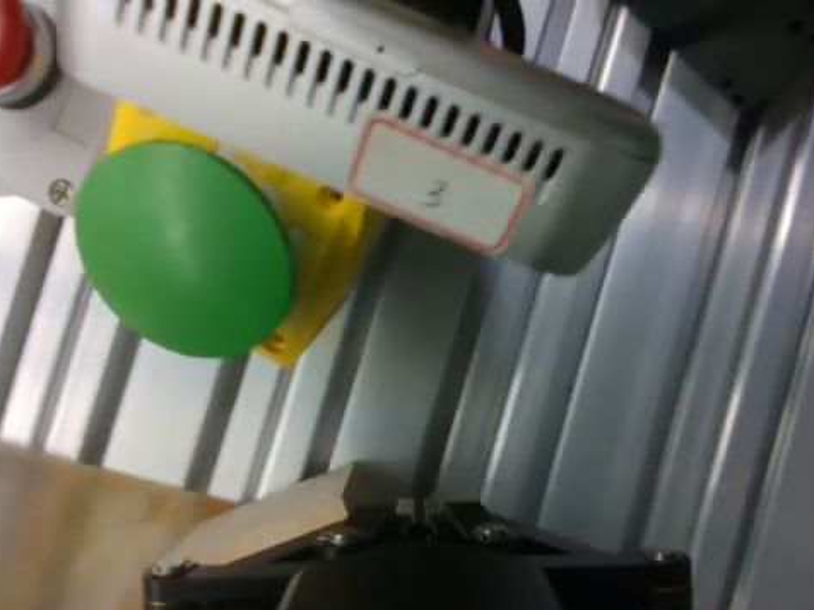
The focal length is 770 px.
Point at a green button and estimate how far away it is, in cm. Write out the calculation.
Pixel: (180, 233)
Endpoints: (99, 164), (269, 334)
Span in the image = √((269 - 99)² + (334 - 164)²) = 240 px
Real span ≈ 5.9 cm
Depth = focal length · real span / span in the image = 770 · 5.9 / 240 = 18.9 cm
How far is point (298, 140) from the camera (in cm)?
10.7
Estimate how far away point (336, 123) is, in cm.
10.5
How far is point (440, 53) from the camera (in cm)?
10.1
